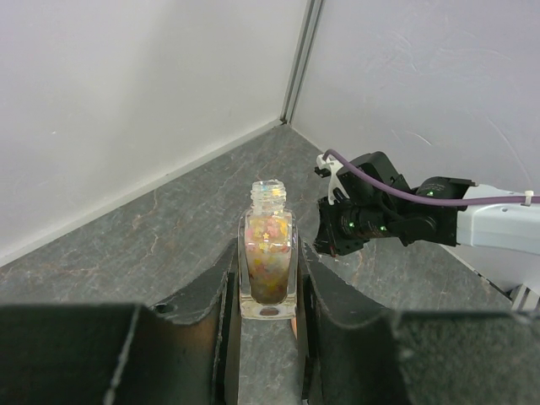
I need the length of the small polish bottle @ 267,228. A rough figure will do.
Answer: 5 centimeters
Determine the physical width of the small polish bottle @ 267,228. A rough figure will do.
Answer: 2 centimeters
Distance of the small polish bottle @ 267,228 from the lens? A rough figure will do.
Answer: 11 centimeters
